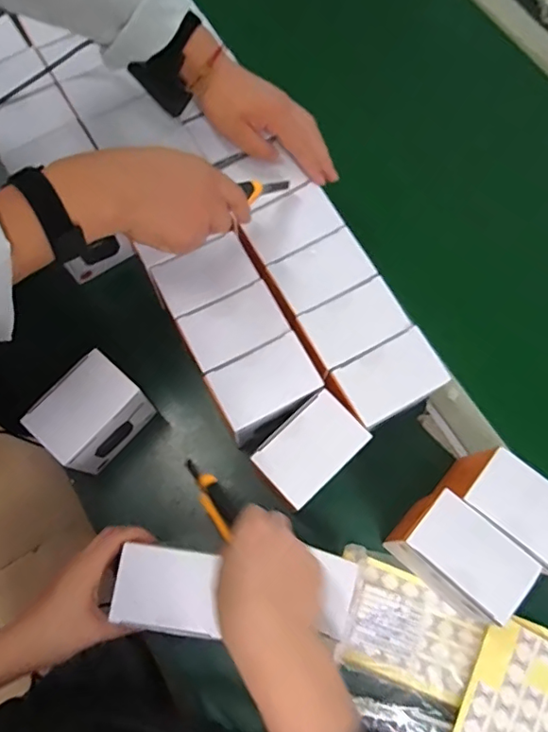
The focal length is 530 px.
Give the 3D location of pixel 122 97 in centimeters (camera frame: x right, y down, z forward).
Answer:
(-18.2, -32.1, 61.1)

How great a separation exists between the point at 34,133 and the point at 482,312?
0.98 m

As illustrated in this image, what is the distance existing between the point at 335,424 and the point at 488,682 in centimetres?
29.1

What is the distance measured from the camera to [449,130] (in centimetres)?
110.1

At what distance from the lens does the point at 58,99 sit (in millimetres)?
611

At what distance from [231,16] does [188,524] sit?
1639mm

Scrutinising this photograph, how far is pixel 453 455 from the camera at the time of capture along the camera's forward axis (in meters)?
0.61

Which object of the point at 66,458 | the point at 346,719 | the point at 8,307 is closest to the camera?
the point at 346,719

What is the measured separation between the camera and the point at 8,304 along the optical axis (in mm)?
347

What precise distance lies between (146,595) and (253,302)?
11.29 inches

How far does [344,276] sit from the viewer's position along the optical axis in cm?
54.7

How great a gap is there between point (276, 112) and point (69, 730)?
57.5cm

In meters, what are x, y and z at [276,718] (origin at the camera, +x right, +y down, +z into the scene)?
(0.001, 0.183, 0.285)

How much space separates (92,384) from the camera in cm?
50.9

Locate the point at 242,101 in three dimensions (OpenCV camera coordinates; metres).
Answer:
(-0.032, -0.269, 0.525)

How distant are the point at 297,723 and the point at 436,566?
226mm

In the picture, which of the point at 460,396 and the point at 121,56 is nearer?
the point at 121,56

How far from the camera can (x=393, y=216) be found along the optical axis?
1.20 metres

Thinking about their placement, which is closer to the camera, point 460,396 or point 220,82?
point 220,82

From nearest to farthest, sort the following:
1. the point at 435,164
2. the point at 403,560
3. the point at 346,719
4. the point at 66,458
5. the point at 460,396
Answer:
the point at 346,719
the point at 66,458
the point at 403,560
the point at 460,396
the point at 435,164

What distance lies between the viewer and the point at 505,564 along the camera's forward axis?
0.47 metres

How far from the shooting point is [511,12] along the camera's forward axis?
2.683 ft
